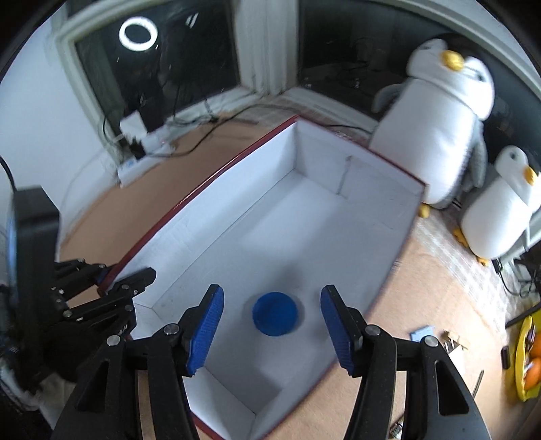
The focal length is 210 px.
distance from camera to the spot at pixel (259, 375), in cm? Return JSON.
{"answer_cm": 19.0}
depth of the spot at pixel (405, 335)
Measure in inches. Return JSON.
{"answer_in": 7.8}
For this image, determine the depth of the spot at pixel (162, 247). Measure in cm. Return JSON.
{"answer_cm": 18.8}
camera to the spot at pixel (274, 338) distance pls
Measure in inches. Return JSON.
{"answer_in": 8.3}
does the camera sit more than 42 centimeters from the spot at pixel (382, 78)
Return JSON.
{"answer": true}
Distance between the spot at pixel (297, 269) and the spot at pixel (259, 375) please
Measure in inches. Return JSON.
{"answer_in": 5.2}
